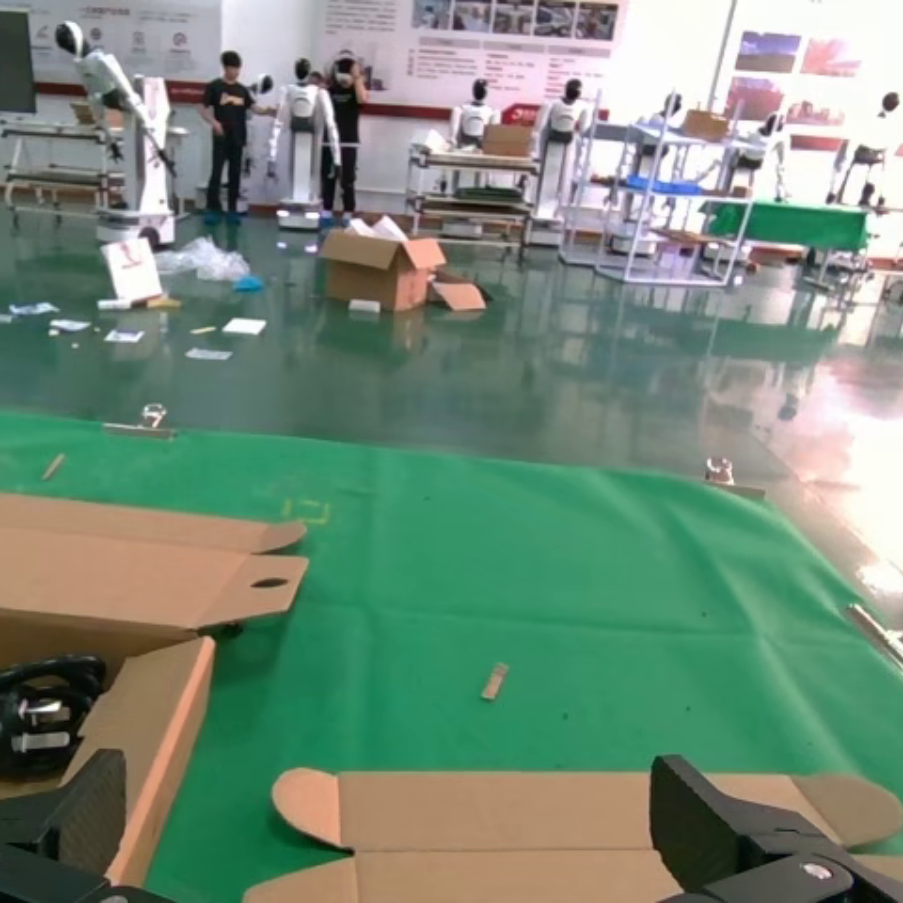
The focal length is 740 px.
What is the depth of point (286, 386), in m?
3.041
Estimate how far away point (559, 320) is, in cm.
413.3
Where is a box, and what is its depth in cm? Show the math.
Position in the image: (384, 271)
Endpoints: (329, 267), (428, 276)
Size in the image = √((428 - 329)² + (276 - 267)²) = 99 px
True size ≈ 56.5 cm
Distance from the camera = focal length · true size / size in the image = 740 · 56.5 / 99 = 422.3 cm
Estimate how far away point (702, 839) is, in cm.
12.6
